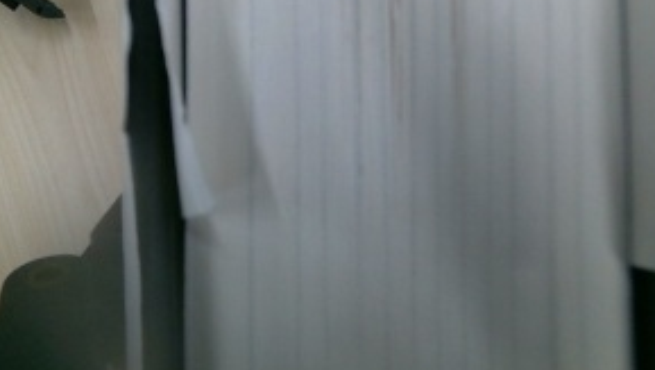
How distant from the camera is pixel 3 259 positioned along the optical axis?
0.789 ft

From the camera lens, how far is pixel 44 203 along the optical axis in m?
0.241

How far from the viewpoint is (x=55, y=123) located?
0.243m

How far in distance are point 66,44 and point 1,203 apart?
8.8 centimetres

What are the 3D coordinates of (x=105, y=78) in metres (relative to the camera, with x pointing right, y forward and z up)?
(-0.115, 0.245, 0.055)

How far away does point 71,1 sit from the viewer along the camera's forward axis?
24.5cm

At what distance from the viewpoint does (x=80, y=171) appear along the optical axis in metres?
0.243

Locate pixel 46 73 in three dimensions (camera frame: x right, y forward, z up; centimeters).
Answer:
(-14.6, 24.3, 5.8)

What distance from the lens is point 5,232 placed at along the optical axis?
241 mm

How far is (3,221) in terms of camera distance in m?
0.241

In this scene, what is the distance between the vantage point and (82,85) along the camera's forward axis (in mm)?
244

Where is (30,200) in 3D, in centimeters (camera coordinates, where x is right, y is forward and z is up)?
(-15.2, 24.1, -0.8)

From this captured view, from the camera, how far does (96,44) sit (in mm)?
245
